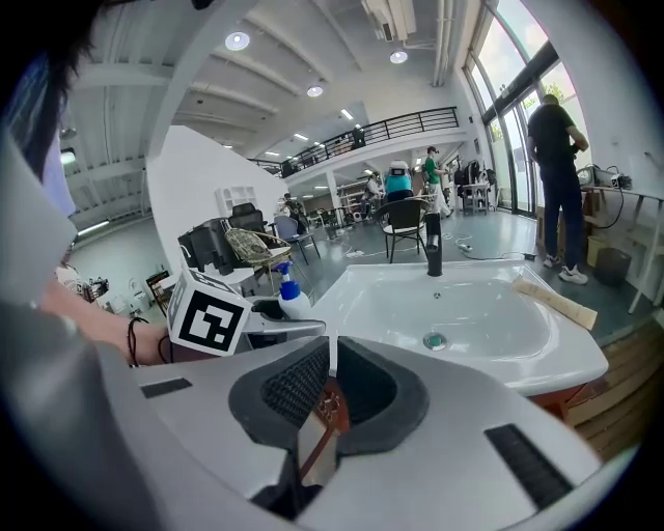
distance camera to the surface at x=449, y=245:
5.8 feet
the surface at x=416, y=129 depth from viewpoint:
12.9 feet
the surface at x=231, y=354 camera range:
0.4 feet
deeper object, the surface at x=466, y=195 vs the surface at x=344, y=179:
the surface at x=344, y=179
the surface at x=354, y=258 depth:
6.9 feet
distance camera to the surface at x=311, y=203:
22.7 feet
